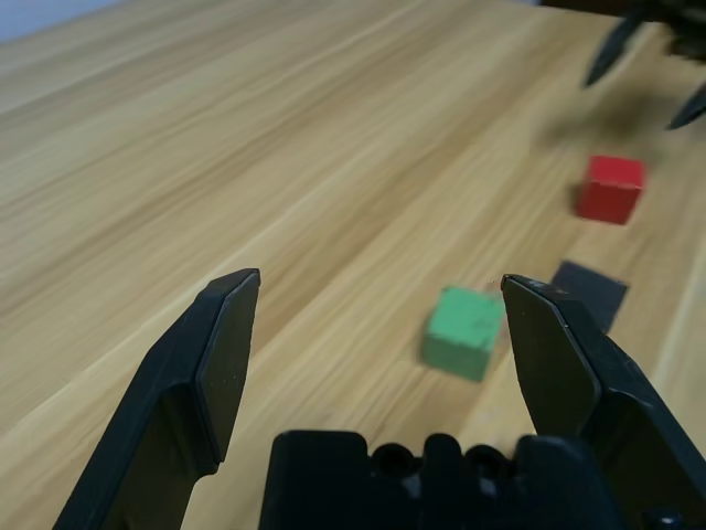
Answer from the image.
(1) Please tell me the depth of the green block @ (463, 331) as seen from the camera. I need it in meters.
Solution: 0.251
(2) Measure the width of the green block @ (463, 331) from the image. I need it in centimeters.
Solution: 4.0
